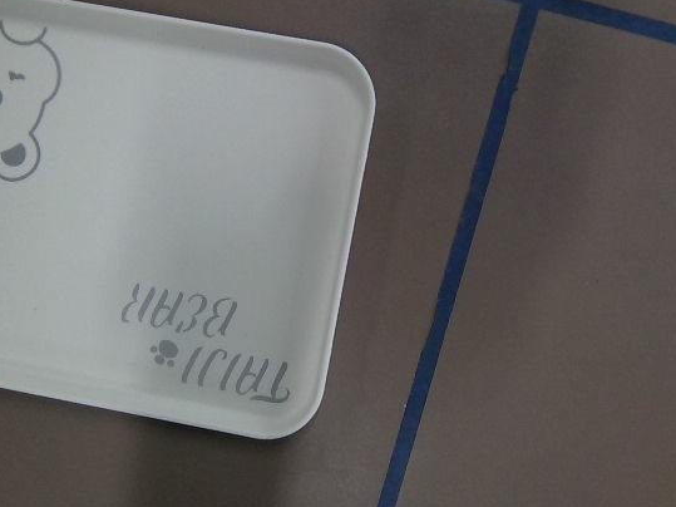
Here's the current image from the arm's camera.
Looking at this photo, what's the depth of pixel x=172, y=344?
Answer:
Roughly 336mm.
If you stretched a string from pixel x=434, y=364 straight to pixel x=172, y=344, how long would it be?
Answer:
Roughly 152mm.
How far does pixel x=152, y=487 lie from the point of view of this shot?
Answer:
Roughly 337mm.
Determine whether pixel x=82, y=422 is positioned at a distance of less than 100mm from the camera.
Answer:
No.
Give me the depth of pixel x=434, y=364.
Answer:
Roughly 330mm.
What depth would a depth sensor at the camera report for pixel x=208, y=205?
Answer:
Roughly 334mm.
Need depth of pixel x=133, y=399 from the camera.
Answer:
Roughly 335mm.
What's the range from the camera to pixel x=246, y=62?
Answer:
Roughly 331mm.
